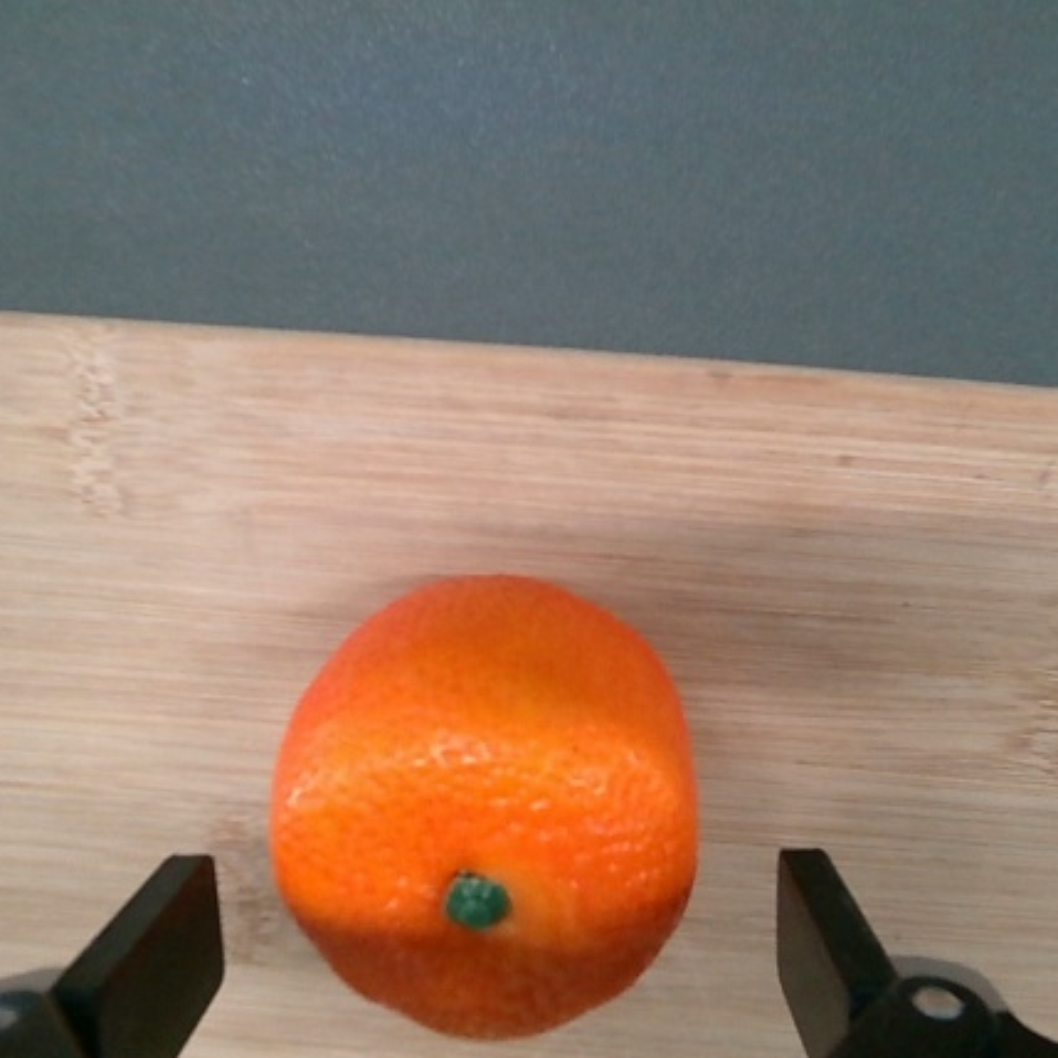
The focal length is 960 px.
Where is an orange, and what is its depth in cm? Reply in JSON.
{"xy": [487, 790], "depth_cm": 12.5}
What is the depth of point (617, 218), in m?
0.173
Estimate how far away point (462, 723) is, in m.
0.128
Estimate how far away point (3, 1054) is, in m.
0.099
